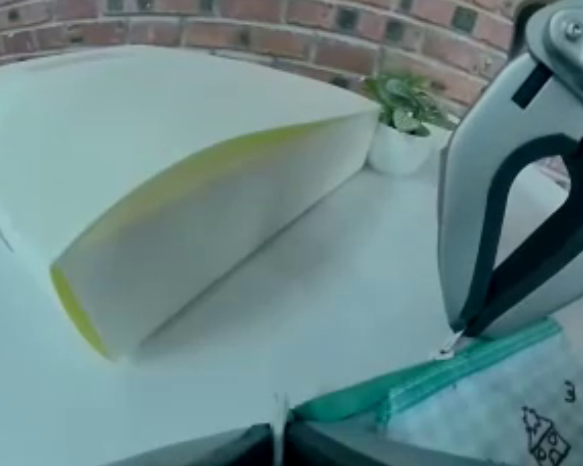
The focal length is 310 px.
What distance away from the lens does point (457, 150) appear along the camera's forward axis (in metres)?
0.111

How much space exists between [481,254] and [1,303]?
22.8cm

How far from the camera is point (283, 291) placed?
6.17 inches

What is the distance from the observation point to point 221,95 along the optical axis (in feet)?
0.569

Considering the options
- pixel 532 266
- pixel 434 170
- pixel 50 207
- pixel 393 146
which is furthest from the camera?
pixel 434 170

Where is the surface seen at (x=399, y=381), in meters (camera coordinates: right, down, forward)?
(0.044, 0.058, 0.110)

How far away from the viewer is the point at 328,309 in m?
0.152

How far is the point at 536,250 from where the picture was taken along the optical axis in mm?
116

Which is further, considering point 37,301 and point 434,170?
point 434,170

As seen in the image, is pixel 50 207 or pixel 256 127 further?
pixel 256 127

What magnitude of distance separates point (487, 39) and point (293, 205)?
1.873 ft

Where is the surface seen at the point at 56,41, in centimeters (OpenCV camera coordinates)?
(-50.6, -44.3, 53.5)

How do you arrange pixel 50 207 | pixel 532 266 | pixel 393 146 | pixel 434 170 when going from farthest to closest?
pixel 434 170 > pixel 393 146 > pixel 532 266 > pixel 50 207

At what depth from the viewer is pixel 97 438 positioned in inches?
3.39

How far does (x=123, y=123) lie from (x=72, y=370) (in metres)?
0.112

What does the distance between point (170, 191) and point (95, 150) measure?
0.129 ft

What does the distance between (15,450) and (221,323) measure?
0.102 metres

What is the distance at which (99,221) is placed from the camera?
7.9 cm

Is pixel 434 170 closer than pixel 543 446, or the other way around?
pixel 543 446

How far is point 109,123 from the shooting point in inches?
5.05

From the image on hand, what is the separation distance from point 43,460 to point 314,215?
0.645 feet

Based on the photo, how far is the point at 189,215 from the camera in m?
0.112

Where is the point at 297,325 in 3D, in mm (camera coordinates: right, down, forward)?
(3, 44, 141)
